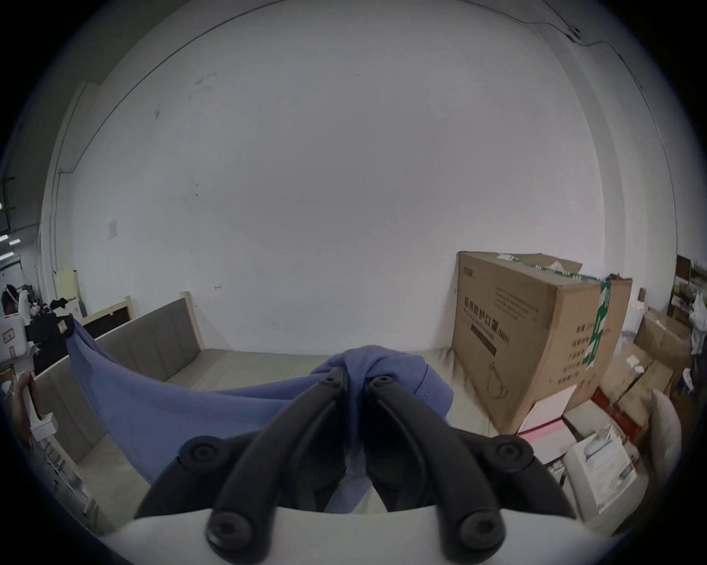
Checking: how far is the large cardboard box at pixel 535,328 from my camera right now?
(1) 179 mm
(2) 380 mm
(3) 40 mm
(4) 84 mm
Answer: 2
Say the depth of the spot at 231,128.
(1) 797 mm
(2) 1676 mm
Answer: 1
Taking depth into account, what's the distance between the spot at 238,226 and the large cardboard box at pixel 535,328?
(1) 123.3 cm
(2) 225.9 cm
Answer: 1
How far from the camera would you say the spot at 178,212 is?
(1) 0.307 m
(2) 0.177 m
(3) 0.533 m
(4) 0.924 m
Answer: 4
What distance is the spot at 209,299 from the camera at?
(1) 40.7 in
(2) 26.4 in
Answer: 1
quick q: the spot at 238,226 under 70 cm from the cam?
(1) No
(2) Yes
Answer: 1
